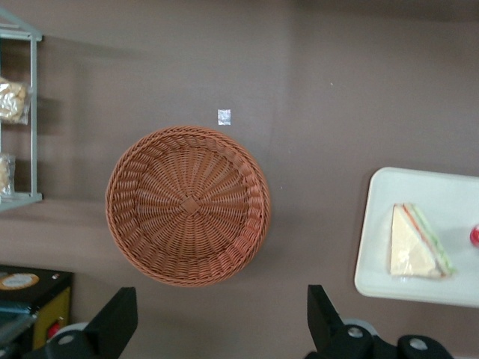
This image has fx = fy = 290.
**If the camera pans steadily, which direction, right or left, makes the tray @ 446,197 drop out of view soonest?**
left

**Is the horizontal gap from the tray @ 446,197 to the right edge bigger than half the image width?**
no

